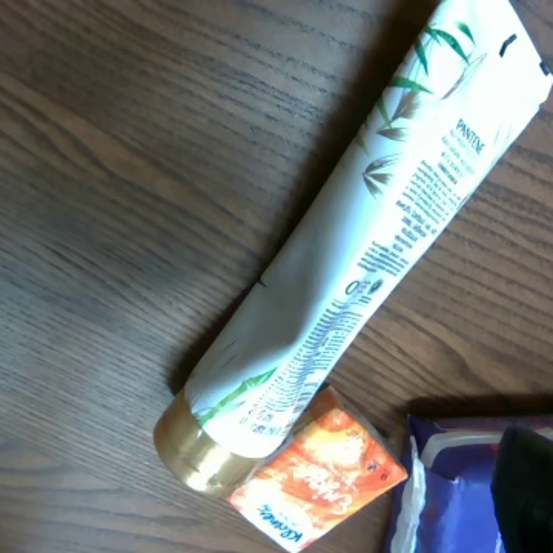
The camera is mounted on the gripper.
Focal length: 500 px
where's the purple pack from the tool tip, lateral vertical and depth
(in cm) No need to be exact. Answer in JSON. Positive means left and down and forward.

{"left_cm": -10, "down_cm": 12, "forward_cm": 8}

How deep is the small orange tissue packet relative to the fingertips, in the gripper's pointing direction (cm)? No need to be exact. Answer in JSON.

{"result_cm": 10}

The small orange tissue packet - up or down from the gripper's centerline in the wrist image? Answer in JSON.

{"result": "down"}

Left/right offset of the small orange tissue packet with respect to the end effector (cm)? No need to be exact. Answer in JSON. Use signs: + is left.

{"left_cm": -5}

